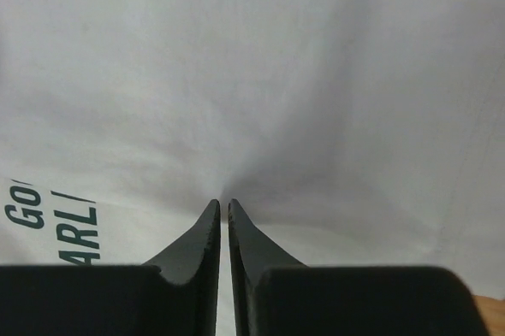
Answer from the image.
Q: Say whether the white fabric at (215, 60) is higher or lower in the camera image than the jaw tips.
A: higher
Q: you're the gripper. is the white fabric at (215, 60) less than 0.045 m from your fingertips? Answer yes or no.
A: no
